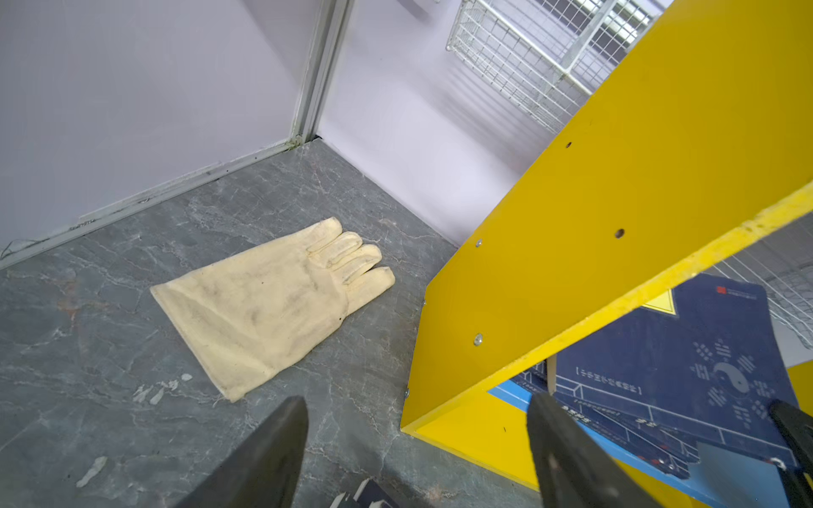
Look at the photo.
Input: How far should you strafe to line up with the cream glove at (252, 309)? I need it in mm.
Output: left 165
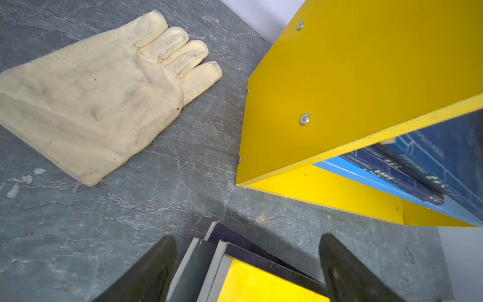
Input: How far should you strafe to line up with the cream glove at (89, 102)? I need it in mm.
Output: left 174
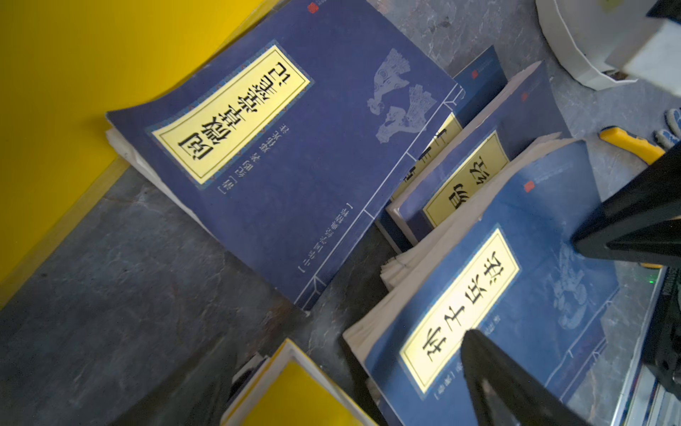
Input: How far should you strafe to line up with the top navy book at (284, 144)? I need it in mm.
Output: left 34
